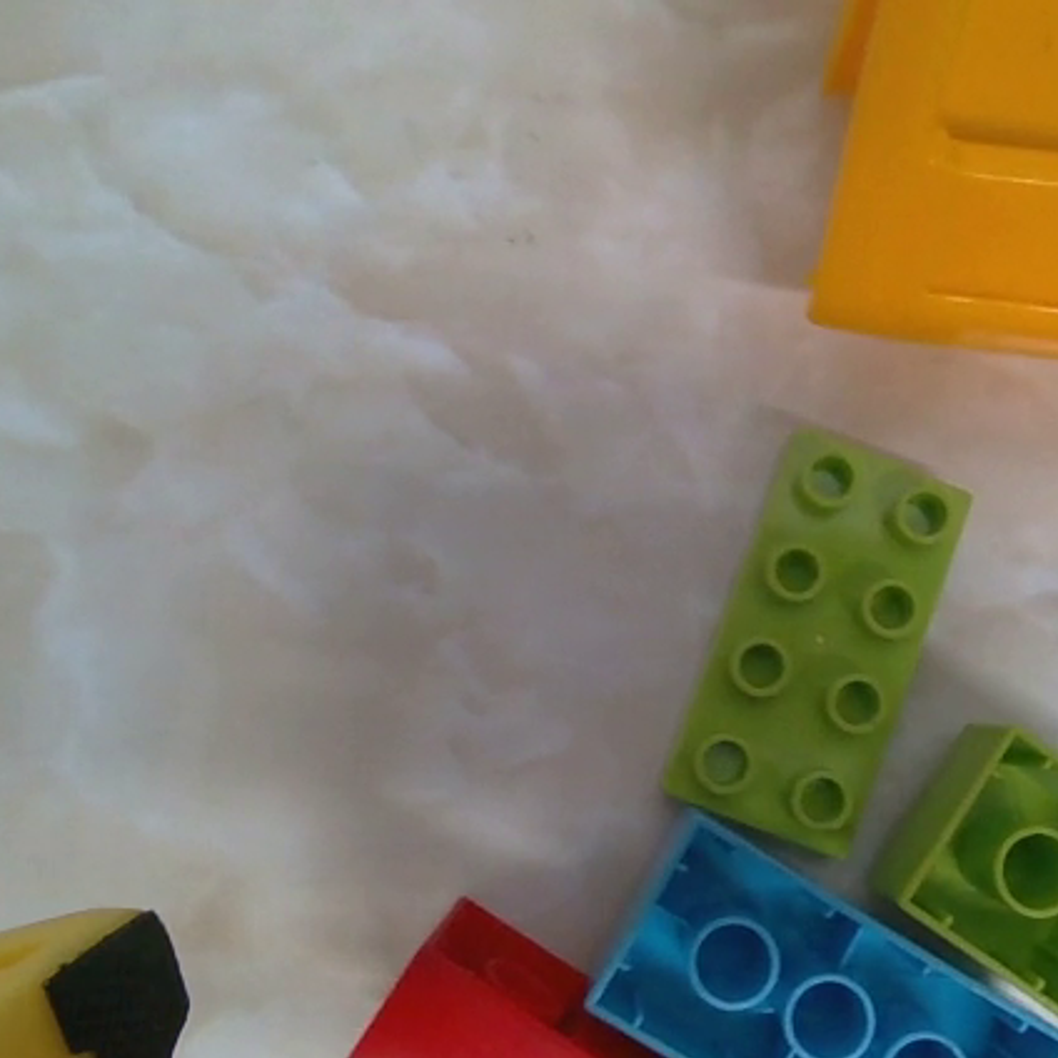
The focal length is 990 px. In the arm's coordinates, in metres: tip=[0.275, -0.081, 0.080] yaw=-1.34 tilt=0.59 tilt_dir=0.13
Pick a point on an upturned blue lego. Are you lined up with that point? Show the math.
Upturned blue lego: pixel (834, 1011)
Going straight down, the gripper lands at: (624, 867)
Offset right in the picture: about 0.031 m
Offset up in the picture: about -0.018 m
Picture right, in the arm's axes = (cos(yaw), sin(yaw)) = (cos(-1.34), sin(-1.34)) = (0.229, -0.973)
Picture up, in the arm's axes = (-sin(yaw), cos(yaw)) = (0.973, 0.229)
Move = offset right * picture right + offset up * picture up = 0.031 * (0.229, -0.973) + (-0.018) * (0.973, 0.229) = (-0.010, -0.034) m
Goal = tip + move = (0.275, -0.081) + (-0.010, -0.034) = (0.265, -0.115) m
Length of the move = sqrt((-0.010)^2 + (-0.034)^2) = 0.035 m
Lined up (within 0.02 m)? 0.035 >= 0.02, so no
